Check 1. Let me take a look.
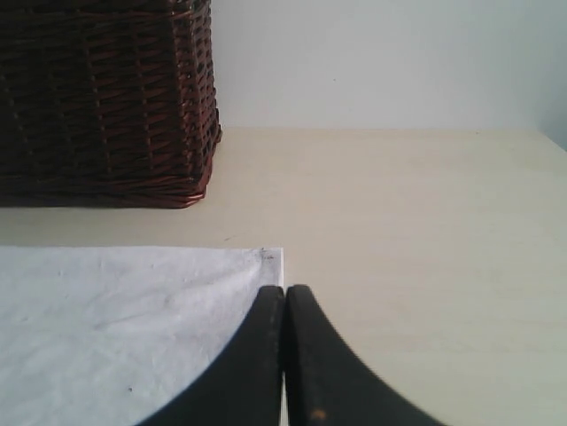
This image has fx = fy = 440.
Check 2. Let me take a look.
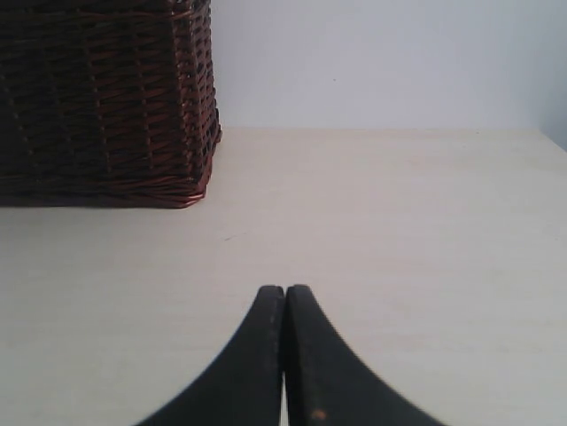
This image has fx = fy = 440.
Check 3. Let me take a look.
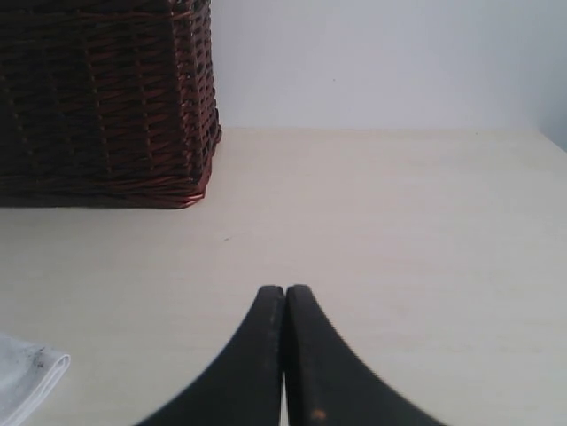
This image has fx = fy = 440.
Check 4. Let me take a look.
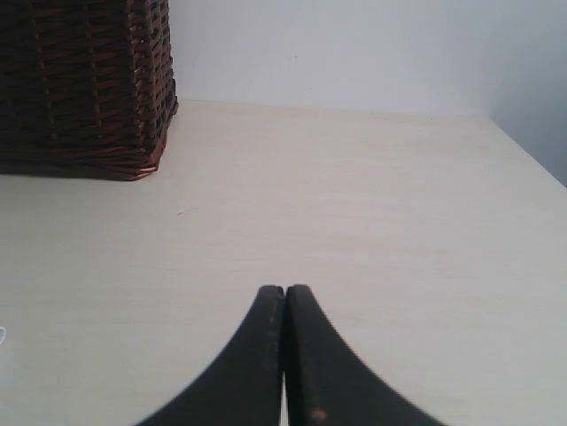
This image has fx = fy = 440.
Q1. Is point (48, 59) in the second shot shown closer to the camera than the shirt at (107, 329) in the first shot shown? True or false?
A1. False

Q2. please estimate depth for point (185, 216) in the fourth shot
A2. 438 millimetres

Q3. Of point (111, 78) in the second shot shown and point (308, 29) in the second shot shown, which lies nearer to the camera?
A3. Point (111, 78) in the second shot shown

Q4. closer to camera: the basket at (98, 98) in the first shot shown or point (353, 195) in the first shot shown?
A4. The basket at (98, 98) in the first shot shown

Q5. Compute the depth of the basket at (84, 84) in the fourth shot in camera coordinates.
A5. 432 millimetres

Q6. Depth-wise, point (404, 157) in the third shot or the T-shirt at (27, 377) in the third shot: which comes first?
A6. The T-shirt at (27, 377) in the third shot

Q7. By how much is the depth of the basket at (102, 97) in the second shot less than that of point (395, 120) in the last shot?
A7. 257 millimetres

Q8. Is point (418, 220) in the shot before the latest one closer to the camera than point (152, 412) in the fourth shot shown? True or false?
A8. False

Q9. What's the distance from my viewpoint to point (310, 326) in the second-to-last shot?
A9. 93 millimetres

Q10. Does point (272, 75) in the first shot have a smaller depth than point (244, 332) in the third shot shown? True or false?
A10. False

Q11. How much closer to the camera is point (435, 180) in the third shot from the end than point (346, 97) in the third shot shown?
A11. 113 millimetres

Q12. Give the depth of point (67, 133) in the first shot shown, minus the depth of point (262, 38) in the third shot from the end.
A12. -169 millimetres

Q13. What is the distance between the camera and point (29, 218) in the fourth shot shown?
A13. 413 millimetres

